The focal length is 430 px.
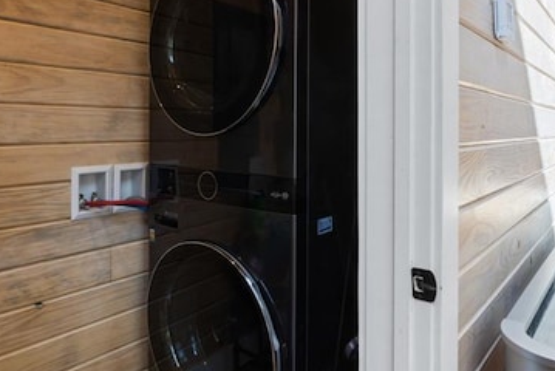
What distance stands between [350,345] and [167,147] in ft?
2.72

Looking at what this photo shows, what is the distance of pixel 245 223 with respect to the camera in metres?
1.18

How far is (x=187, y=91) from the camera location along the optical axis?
131 centimetres

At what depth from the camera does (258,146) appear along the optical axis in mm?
1134

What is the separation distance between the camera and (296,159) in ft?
3.51

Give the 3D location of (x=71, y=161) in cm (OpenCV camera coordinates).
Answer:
(-64, -8, 136)

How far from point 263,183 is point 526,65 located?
3.06ft

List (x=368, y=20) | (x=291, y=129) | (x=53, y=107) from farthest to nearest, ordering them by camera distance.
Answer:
(x=53, y=107)
(x=291, y=129)
(x=368, y=20)

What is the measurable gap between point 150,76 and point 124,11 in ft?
0.78

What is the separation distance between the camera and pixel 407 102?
0.73 metres

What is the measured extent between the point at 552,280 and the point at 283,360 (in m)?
0.77

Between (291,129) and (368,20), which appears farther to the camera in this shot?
(291,129)

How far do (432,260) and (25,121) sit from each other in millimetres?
1139

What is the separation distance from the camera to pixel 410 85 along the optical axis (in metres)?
0.72

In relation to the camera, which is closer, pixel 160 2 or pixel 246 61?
pixel 246 61

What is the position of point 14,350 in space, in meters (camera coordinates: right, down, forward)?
(-0.75, 0.46, 1.31)

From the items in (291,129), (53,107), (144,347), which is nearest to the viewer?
(291,129)

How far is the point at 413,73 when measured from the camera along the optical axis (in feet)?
2.34

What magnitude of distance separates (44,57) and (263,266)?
0.88m

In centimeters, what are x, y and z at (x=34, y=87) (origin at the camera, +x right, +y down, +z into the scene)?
(-70, -29, 124)

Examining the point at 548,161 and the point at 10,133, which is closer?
the point at 10,133

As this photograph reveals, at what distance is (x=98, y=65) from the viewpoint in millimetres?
1383

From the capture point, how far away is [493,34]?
3.22ft
